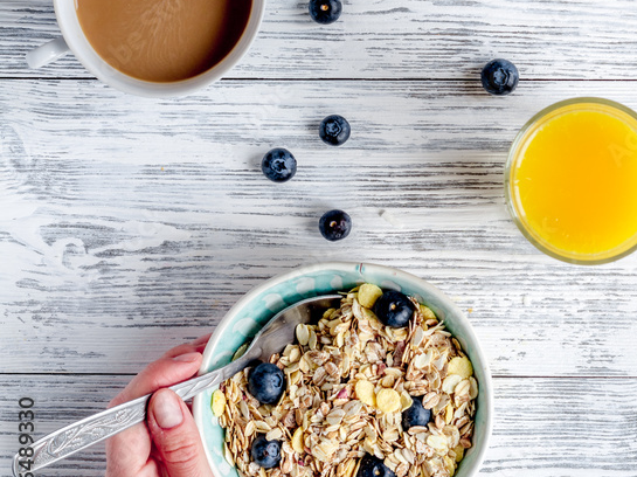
<question>Give me the longest visible dimension of the metal spoon. No need to be exact. Tell me briefly.</question>
<answer>Looks like 0.16 m.</answer>
<question>What is the true 3D distance from the teal ceramic bowl at 258,317 to the bowl of muesli at 347,408? No need to be exact. Tell me briefly.</question>
<answer>Approximately 0.06 m.</answer>
<question>How far does the camera sit from the teal ceramic bowl at 258,317? No need to be exact. Tell me briefly.</question>
<answer>The camera is 0.50 m from the teal ceramic bowl at 258,317.</answer>
<question>Can you estimate how far the metal spoon at 184,389 is from the glass of orange juice at 587,180? No need to be exact. Tell me briefly.</question>
<answer>approx 0.20 m</answer>
